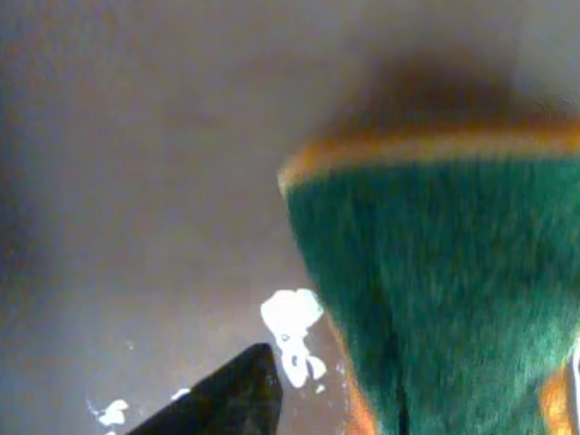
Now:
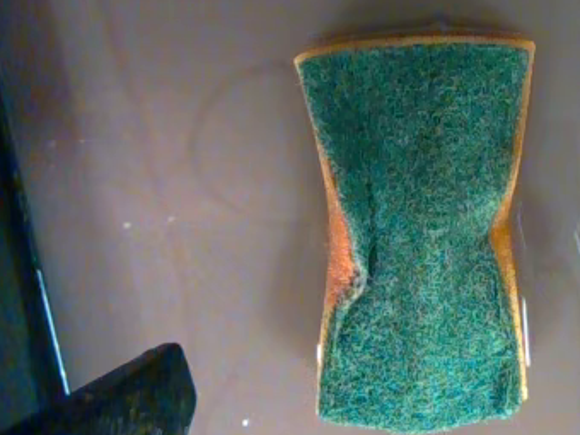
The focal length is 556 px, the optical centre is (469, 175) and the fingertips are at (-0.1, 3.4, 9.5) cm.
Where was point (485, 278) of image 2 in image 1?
out of view
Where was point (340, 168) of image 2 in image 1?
[351, 326]
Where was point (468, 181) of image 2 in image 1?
[527, 349]
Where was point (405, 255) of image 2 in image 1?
out of view
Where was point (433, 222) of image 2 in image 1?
[479, 412]
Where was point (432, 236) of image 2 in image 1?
[478, 431]
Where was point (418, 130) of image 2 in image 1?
[459, 285]
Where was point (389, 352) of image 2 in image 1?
out of view
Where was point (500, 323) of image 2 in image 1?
out of view
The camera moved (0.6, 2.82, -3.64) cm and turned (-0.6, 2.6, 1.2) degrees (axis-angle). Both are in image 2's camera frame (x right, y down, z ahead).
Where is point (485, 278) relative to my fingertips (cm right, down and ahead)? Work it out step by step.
Same point in image 1: out of view, so can't triangulate
Estimated depth: about 13.1 cm
Right of the camera = (x - centre x) * depth / focal length = (485 - 469) * 13.1 / 556 = 0.4 cm
Down from the camera = (y - centre y) * depth / focal length = (278 - 175) * 13.1 / 556 = 2.4 cm
Offset = (right, down, depth) - fingertips = (0.4, 2.4, 13.1) - (-0.1, 3.4, 9.5) = (0.5, -1.0, 3.6) cm
Would closing now pinch that exact spot? no
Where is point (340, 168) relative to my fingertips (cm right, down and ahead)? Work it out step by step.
Same point in image 1: (351, 326)
Lens distortion: small
Corrected for the turn = (351, 326) rotated by (0.6, -2.6, -1.2) degrees = (328, 324)
Disparity in y = 324 - 168 = 156 px
Pixels from centre = 324 - 175 = 149 px
Depth = (focal length * move down - pixels from centre * move ahead) / disparity = (556 * 2.82 - 149 * (-3.64)) / 156 = (1567.92 - (-542.36)) / 156 = 2110.28 / 156 = 13.5 cm
Right of the camera = (x - centre x) * depth / focal length = (340 - 469) * 13.5 / 556 = -3.1 cm
Down from the camera = (y - centre y) * depth / focal length = (168 - 175) * 13.5 / 556 = -0.2 cm
Offset = (right, down, depth) - fingertips = (-3.1, -0.2, 13.5) - (-0.1, 3.4, 9.5) = (-3.0, -3.6, 4.0) cm
Would closing now pinch that exact spot? no
